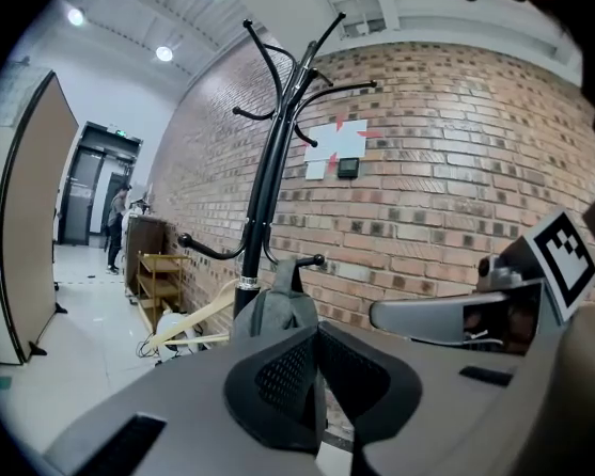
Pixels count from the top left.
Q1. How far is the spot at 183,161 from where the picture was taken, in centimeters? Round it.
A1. Roughly 171 cm from the viewpoint.

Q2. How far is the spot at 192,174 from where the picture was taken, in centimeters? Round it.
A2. Roughly 145 cm from the viewpoint.

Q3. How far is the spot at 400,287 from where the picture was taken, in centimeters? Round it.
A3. Roughly 47 cm from the viewpoint.

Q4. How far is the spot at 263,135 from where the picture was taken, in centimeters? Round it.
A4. Roughly 94 cm from the viewpoint.

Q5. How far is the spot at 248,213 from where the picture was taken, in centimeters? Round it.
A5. Roughly 30 cm from the viewpoint.

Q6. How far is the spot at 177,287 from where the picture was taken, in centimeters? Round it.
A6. Roughly 134 cm from the viewpoint.

